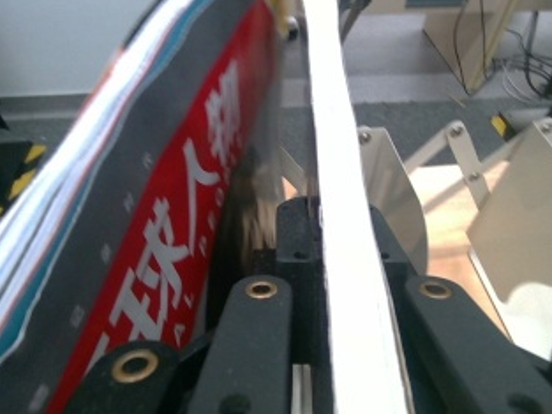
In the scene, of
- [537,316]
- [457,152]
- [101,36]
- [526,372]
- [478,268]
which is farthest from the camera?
[101,36]

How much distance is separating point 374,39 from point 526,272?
185.1 cm

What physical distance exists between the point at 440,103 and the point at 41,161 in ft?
5.076

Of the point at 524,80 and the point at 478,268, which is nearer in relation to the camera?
the point at 478,268

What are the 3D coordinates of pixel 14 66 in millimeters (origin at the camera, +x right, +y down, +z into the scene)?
(-947, -513, 1402)

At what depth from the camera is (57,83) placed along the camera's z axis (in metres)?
1.466

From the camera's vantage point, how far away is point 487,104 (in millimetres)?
1553

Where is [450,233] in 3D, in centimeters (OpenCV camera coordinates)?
(17.9, 2.7, 38.7)

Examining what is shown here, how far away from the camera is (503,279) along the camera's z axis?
31.3 centimetres

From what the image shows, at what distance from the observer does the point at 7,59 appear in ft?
4.516

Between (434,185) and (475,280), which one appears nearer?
(475,280)

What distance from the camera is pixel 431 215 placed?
1.322 feet

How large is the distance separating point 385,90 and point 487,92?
1.437 feet

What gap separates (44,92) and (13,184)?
16.52 inches

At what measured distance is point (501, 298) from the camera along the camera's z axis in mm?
318

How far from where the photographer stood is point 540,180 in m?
0.260

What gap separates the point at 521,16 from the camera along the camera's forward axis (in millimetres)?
1603

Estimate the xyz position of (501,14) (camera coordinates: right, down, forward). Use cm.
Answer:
(84.0, -71.6, 139.4)

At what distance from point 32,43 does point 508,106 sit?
5.979ft

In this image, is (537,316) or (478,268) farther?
(478,268)

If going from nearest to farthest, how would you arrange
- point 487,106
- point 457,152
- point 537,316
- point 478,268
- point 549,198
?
point 549,198 < point 457,152 < point 537,316 < point 478,268 < point 487,106

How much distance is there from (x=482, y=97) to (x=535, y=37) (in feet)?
1.346

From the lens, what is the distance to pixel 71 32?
1317 mm
